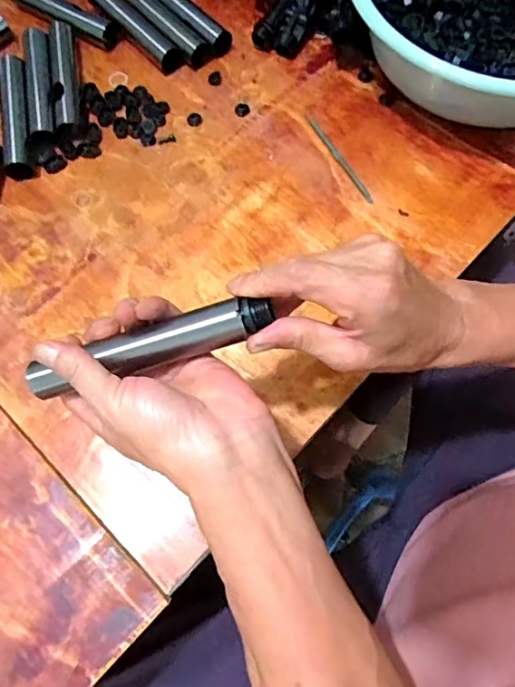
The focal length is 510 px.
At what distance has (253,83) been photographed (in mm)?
530

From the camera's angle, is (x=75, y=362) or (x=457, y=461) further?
(x=457, y=461)

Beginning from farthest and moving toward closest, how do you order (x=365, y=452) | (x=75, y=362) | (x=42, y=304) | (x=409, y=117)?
(x=365, y=452) → (x=409, y=117) → (x=42, y=304) → (x=75, y=362)

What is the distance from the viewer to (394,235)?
468 mm

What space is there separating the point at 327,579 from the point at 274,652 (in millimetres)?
45

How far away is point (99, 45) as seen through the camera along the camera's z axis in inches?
21.47

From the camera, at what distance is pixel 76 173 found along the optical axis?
1.632 feet

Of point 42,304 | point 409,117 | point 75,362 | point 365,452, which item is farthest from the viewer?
point 365,452

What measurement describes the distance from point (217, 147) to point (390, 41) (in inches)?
7.07

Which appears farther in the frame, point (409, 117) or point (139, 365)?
point (409, 117)

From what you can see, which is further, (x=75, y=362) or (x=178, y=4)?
(x=178, y=4)

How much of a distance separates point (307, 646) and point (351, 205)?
364 millimetres

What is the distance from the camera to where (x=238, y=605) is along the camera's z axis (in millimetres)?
271

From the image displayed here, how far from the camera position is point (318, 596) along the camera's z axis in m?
0.27

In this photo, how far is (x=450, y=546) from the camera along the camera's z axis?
38.2 cm

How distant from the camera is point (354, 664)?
10.67 inches

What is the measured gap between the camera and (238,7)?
56.5 cm

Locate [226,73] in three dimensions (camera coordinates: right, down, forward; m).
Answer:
(-0.033, -0.282, 0.533)

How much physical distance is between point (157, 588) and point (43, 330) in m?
0.23

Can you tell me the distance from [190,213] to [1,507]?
296 millimetres

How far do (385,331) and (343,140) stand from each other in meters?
0.30

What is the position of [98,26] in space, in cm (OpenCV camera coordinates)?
(-16.6, -33.0, 53.0)

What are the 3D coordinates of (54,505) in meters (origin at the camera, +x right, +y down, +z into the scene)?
(-0.158, 0.127, 0.398)
